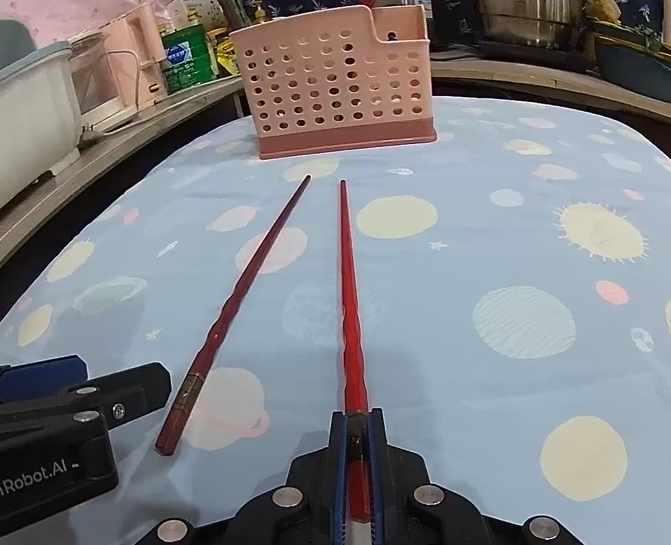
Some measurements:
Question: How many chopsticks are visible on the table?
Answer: Two chopsticks

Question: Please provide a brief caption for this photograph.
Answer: Gripper at work on a patterned tablecloth

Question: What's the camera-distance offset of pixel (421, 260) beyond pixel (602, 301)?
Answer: ~1.9 inches

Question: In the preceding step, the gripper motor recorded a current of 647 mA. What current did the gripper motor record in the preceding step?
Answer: The gripper motor recorded a current of 647 mA.

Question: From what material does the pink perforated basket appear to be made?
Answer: The pink perforated basket appears to be made of plastic.

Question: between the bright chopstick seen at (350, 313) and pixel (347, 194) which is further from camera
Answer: pixel (347, 194)

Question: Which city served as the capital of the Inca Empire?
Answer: Cusco served as the capital of the Inca Empire.

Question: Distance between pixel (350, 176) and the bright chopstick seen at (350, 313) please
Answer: ~6.3 inches

